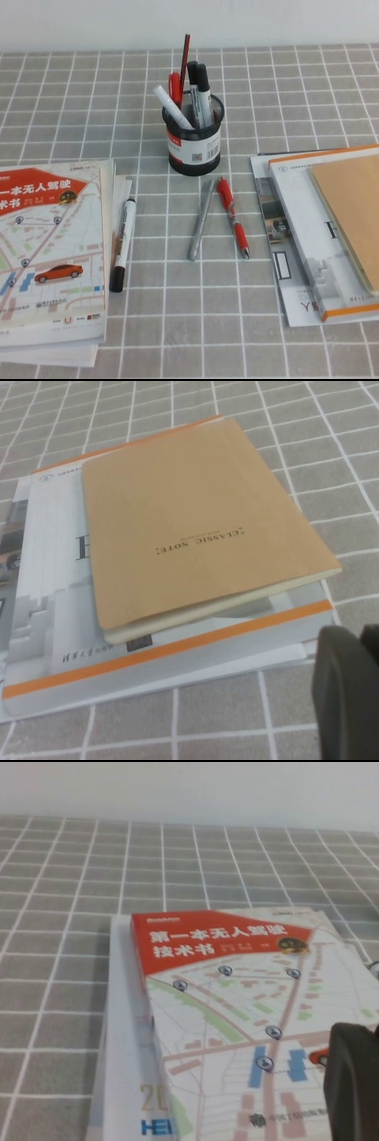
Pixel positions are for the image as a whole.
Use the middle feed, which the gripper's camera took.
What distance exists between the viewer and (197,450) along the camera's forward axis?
1.398 ft

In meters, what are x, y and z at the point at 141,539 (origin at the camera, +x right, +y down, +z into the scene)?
(-0.034, -0.022, 0.340)

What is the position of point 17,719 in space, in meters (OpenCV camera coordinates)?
(-0.104, 0.091, 0.286)

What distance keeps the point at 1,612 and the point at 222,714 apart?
187 mm

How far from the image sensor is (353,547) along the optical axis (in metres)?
0.335

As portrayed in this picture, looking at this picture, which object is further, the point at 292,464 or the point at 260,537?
the point at 292,464

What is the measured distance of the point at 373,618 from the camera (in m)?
0.287

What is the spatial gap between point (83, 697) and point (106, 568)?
0.088m

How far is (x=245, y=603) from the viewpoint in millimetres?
284

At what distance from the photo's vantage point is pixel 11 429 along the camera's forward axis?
62.1 centimetres

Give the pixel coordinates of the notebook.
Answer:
(191, 532)

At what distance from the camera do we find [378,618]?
287 mm

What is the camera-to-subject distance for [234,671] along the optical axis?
0.274 meters

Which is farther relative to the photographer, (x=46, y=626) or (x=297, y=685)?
(x=46, y=626)

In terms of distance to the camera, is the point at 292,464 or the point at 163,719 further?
the point at 292,464

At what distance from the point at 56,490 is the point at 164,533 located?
156 millimetres

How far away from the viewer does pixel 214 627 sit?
0.911 ft

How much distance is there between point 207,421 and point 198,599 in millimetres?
269
